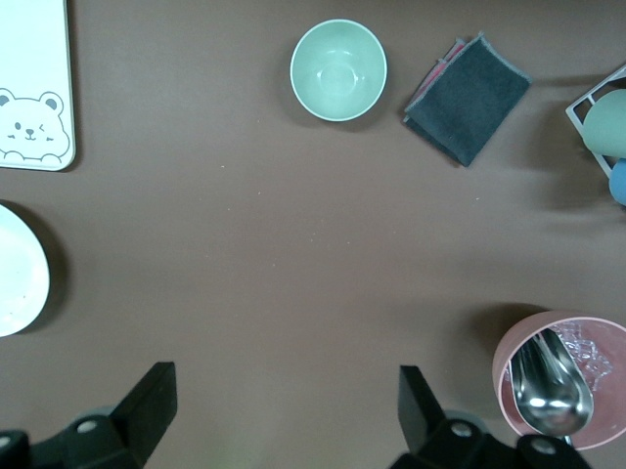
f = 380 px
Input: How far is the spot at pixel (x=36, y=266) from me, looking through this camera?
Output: 57.7 cm.
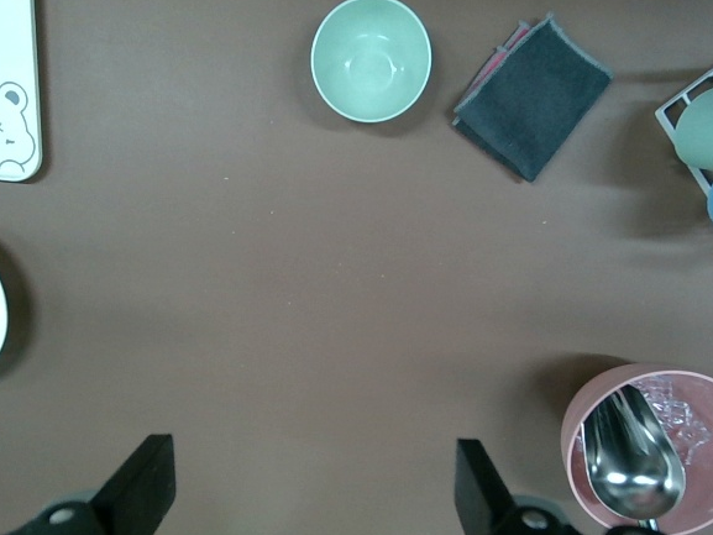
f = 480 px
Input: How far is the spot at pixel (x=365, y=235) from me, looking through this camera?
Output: 56.7 cm.
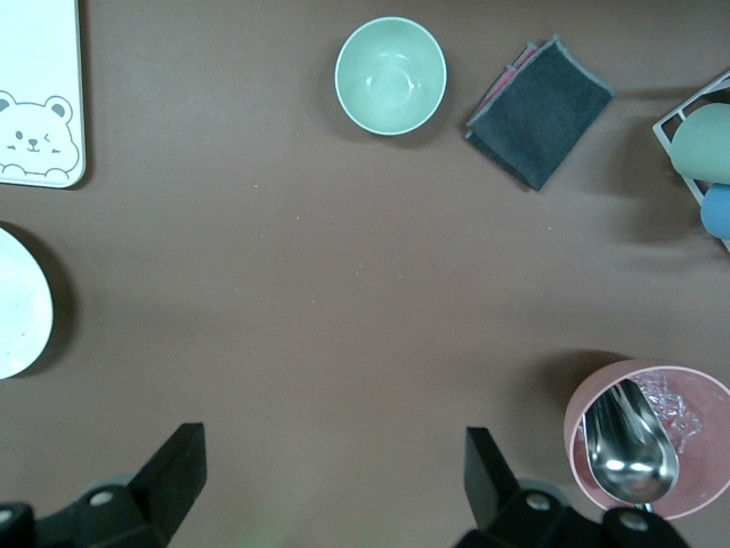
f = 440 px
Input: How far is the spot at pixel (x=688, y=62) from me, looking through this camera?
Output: 51.1 cm.
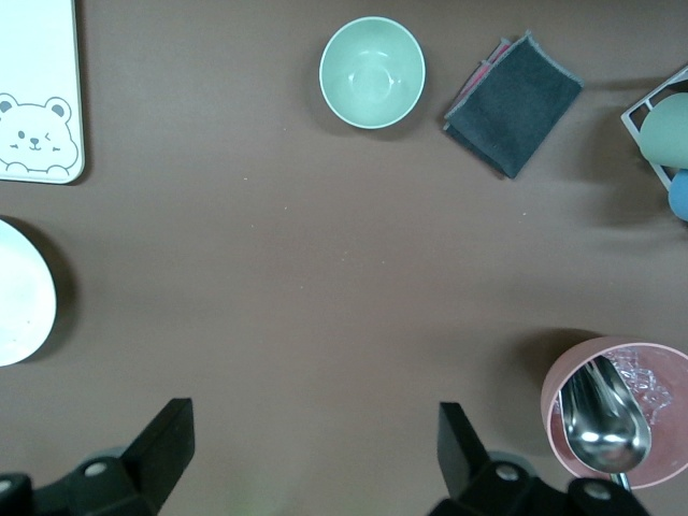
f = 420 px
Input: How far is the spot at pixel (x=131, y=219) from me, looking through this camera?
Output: 57.5 cm.
